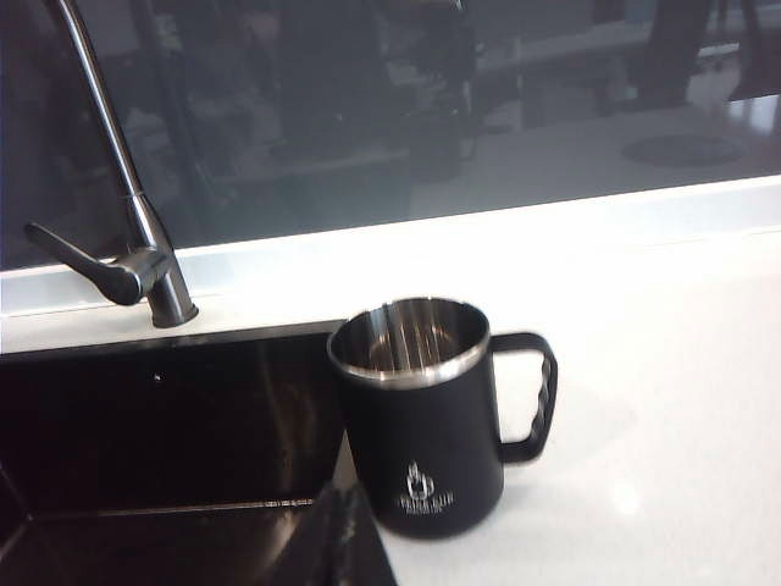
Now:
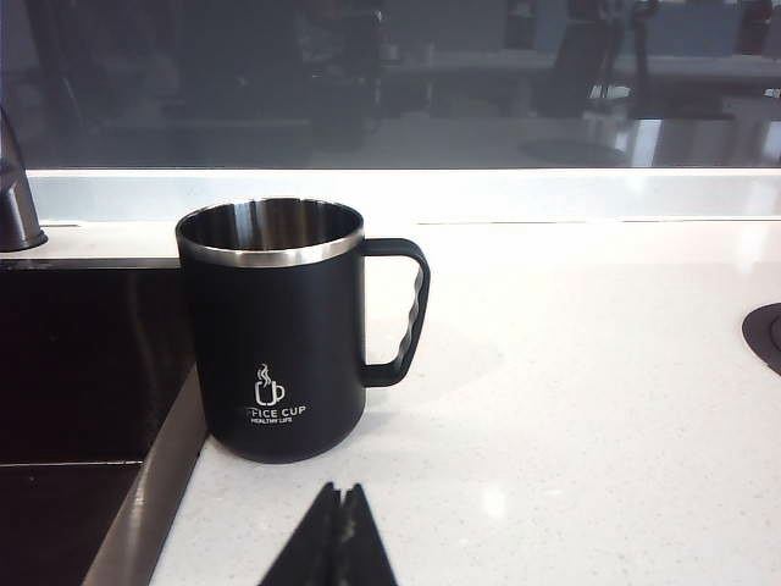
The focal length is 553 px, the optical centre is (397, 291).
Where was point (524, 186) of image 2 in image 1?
[635, 209]
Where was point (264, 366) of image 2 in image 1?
[413, 463]
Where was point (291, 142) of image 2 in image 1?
[397, 196]
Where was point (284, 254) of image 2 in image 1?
[424, 375]
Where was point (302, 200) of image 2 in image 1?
[430, 299]
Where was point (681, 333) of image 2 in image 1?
out of view
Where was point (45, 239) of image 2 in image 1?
[197, 311]
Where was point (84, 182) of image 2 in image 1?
[222, 255]
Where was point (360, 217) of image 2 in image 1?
[485, 319]
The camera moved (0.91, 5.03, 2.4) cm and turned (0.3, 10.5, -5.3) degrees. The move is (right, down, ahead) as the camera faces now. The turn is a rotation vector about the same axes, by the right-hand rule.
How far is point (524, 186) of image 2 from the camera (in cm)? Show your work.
In image 1: (635, 209)
Lens distortion: small
Without the rotation = (635, 209) rotated by (-0.3, -10.5, 5.3) degrees = (528, 233)
Parallax in y = 233 − 186 = 47 px
Pixels from centre = 233 − 291 = -58 px
Depth = (focal length × move down − pixels from centre × move ahead) / parallax = (553 × 5.03 − (-58) × 2.4) / 47 = (2781.59 − (-139.2)) / 47 = 2920.79 / 47 = 62.1 cm
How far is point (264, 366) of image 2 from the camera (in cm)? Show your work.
In image 1: (413, 463)
Lens distortion: small
Without the rotation = (413, 463) rotated by (-0.3, -10.5, 5.3) degrees = (295, 465)
Parallax in y = 465 − 366 = 99 px
Pixels from centre = 465 − 291 = 174 px
Depth = (focal length × move down − pixels from centre × move ahead) / parallax = (553 × 5.03 − 174 × 2.4) / 99 = (2781.59 − 417.6) / 99 = 2363.99 / 99 = 23.9 cm
